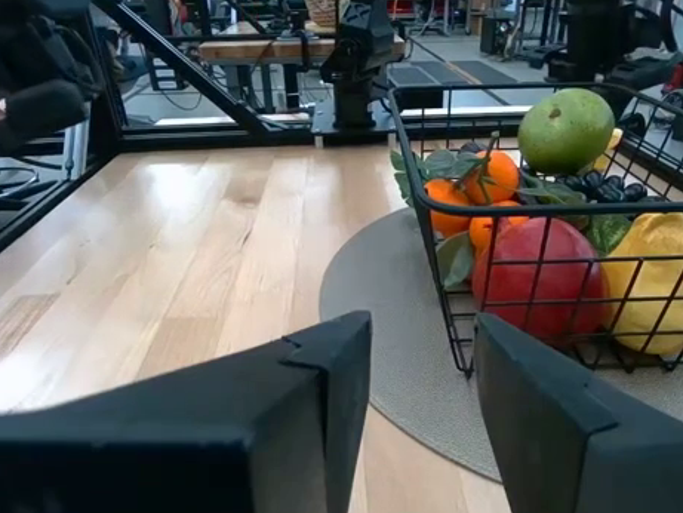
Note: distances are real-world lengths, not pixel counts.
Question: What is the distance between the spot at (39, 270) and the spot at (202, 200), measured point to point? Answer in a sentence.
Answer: The spot at (202, 200) lies at a distance from the spot at (39, 270) of about 17.3 cm.

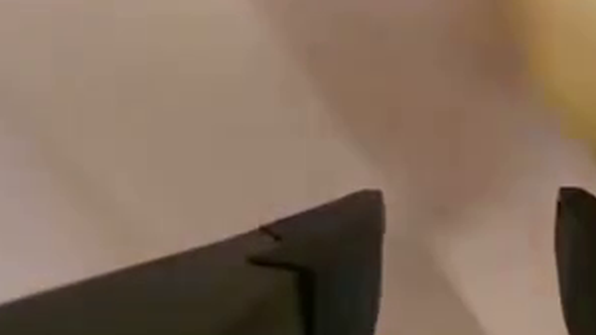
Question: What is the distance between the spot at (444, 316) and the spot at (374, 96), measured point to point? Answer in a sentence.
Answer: The spot at (374, 96) lies at a distance from the spot at (444, 316) of about 5.2 cm.

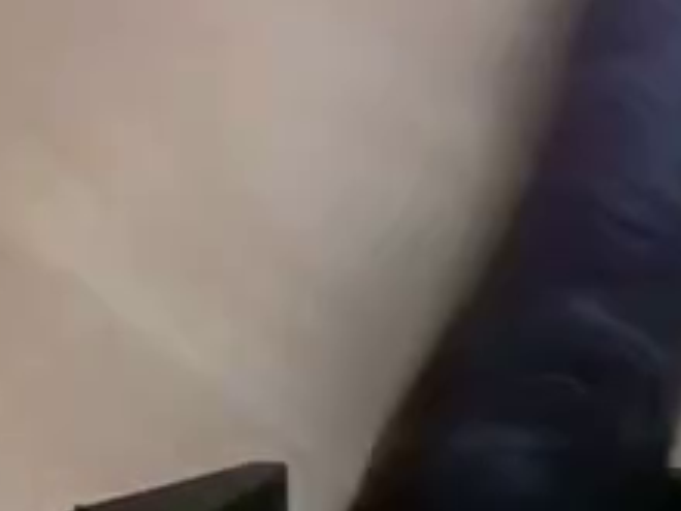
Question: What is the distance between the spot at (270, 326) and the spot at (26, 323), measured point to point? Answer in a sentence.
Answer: The spot at (26, 323) lies at a distance from the spot at (270, 326) of about 2.9 cm.

